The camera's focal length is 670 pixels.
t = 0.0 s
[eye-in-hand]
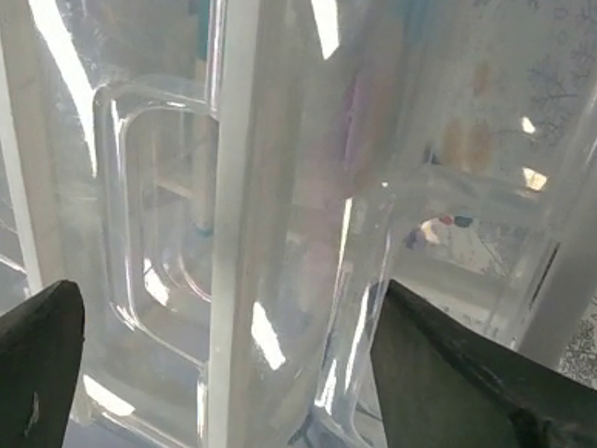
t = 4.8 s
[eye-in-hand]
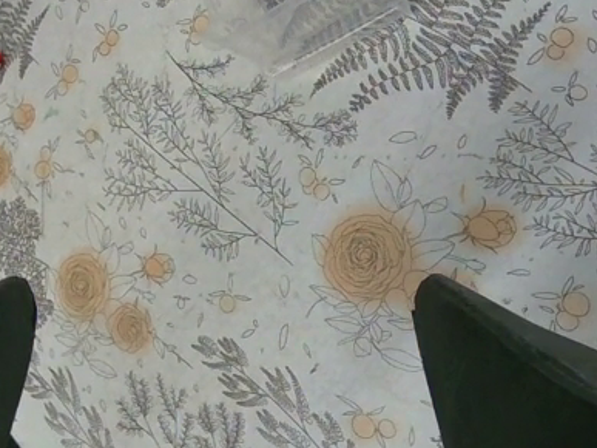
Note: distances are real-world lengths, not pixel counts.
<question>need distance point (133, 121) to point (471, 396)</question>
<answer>A straight line from point (133, 121) to point (471, 396) would be 29.5 centimetres long.</answer>
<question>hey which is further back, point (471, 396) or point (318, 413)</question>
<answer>Between point (471, 396) and point (318, 413), the object deeper in the scene is point (318, 413).</answer>
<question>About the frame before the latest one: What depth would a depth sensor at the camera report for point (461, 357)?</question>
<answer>The scene depth at point (461, 357) is 9.7 centimetres.</answer>
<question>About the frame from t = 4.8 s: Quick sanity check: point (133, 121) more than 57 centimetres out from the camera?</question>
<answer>no</answer>
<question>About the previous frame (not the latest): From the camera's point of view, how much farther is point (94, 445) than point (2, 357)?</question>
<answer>Relative to point (2, 357), point (94, 445) is further back by 52.0 centimetres.</answer>
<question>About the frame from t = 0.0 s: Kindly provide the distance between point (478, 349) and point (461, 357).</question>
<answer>The distance of point (478, 349) from point (461, 357) is about 0.5 centimetres.</answer>
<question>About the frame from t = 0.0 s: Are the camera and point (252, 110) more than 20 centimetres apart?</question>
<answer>no</answer>
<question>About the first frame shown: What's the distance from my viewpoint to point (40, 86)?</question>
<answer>The camera's distance to point (40, 86) comes out to 16.1 centimetres.</answer>
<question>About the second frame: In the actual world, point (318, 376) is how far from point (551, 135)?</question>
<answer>Measured point to point, point (318, 376) and point (551, 135) are 14.9 centimetres apart.</answer>
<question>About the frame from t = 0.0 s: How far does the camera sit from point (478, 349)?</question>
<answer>The distance between the lens and point (478, 349) is 10.1 centimetres.</answer>
